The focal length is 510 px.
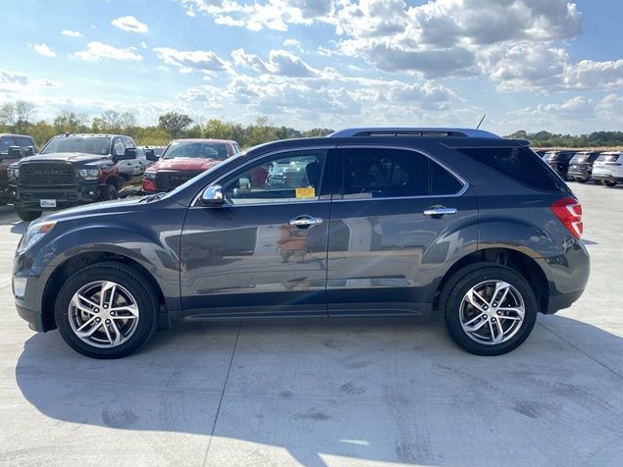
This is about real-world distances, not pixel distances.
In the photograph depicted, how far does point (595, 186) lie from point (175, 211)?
27446mm

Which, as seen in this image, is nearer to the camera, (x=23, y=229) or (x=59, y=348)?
(x=59, y=348)

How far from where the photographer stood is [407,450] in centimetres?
307

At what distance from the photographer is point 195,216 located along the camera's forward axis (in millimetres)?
4222

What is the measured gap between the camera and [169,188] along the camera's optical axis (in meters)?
10.9

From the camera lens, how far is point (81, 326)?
13.9 feet

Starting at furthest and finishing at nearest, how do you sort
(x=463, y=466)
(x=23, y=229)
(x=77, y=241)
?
(x=23, y=229), (x=77, y=241), (x=463, y=466)

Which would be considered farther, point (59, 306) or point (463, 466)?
point (59, 306)

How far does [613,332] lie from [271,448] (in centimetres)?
378

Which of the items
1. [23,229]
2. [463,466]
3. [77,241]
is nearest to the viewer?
[463,466]

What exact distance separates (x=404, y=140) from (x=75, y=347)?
3.29 m

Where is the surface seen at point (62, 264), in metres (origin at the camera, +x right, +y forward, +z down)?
(-2.08, 4.26, 0.26)

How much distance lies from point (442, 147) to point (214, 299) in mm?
2350

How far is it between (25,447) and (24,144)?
1388cm

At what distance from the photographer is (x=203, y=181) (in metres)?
4.31

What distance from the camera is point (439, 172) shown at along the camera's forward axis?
4.39m

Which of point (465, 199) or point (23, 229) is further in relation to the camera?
point (23, 229)

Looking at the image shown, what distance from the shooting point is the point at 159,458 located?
2.98 meters

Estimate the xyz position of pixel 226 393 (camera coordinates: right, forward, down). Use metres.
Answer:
(-0.62, 3.73, 1.17)

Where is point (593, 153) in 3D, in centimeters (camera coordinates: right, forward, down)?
(1588, 2887, -451)

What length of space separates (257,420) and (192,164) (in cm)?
866

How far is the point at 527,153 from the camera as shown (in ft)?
14.8

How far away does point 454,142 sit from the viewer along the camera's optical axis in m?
4.48
